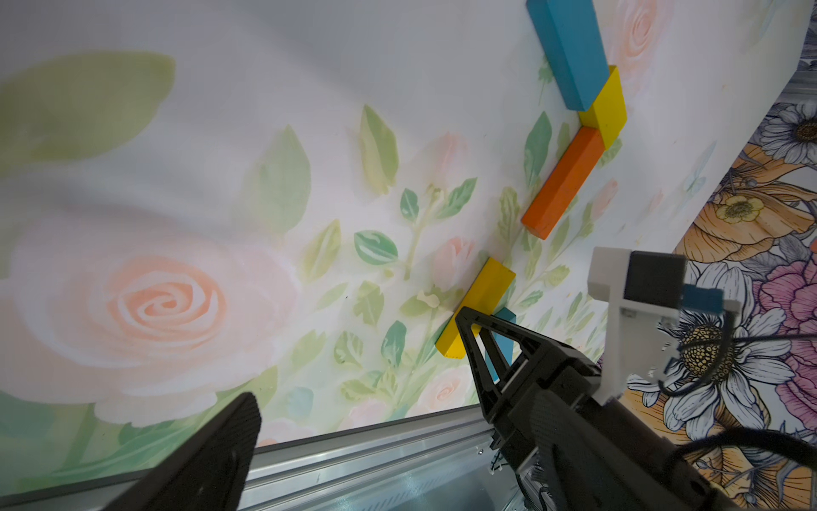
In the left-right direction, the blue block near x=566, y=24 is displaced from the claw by 0.097 m to the right.
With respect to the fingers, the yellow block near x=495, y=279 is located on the right.
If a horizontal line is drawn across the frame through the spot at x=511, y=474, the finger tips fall above it.
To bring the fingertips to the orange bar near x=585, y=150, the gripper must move 0.150 m to the right, 0.049 m up and 0.178 m forward.
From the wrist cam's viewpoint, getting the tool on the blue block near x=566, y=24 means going up.
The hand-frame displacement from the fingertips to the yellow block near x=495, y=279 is 0.079 m to the right, 0.043 m down and 0.140 m forward.
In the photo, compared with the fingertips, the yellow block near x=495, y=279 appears higher.
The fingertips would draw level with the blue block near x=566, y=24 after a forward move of 0.141 m.
